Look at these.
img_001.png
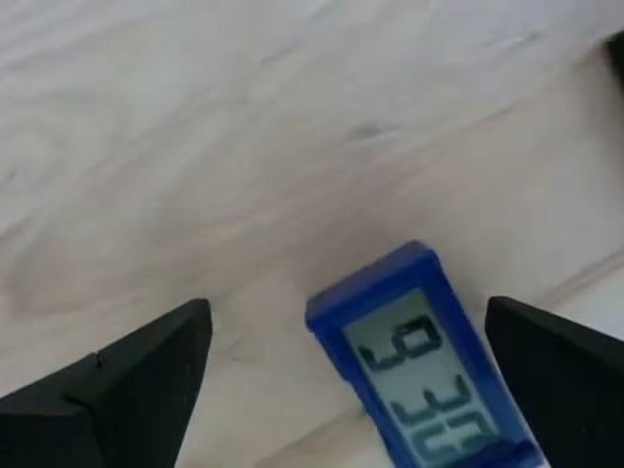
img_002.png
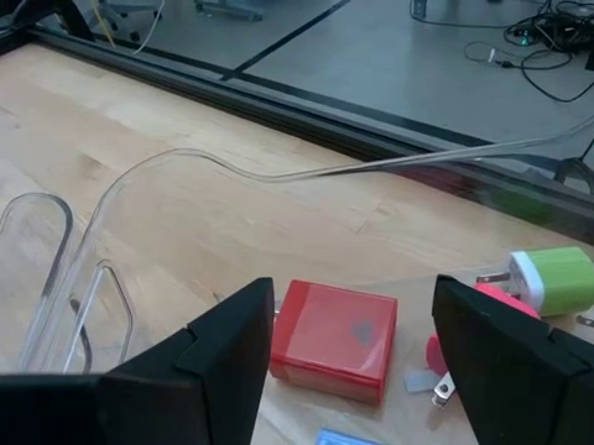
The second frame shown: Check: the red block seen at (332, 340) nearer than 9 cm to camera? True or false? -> False
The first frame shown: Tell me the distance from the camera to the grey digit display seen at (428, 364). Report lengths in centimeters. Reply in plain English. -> About 11.0 cm from the camera.
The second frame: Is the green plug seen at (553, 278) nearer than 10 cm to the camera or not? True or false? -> False
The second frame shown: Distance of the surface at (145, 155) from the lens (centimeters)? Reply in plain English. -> 35.9 cm or so.
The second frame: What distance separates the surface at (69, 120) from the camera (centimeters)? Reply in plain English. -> About 42.5 cm.
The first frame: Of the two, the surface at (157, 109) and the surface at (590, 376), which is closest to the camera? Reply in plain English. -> The surface at (590, 376) is nearer.
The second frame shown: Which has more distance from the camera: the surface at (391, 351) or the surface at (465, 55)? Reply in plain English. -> The surface at (465, 55) is the more distant one.
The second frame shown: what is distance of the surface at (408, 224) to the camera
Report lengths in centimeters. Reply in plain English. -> The surface at (408, 224) sits about 25.8 cm away.
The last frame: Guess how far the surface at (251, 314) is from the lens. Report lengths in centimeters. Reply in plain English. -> Approximately 8.2 cm.
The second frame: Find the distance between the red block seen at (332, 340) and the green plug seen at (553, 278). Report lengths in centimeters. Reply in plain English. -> Straight line: 10.5 cm.
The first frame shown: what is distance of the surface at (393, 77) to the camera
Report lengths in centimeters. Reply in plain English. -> The surface at (393, 77) sits about 11.3 cm away.
